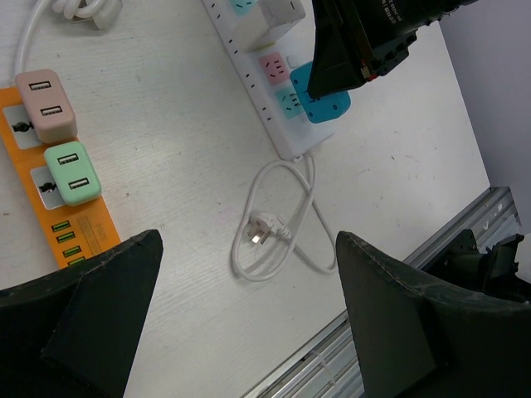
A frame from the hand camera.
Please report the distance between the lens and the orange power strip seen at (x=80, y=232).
approx. 26.0 cm
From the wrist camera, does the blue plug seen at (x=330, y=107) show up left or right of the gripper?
right
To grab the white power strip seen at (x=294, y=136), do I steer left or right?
right
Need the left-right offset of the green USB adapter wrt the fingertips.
12.6 cm left
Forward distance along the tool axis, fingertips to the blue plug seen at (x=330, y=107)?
approx. 21.8 cm
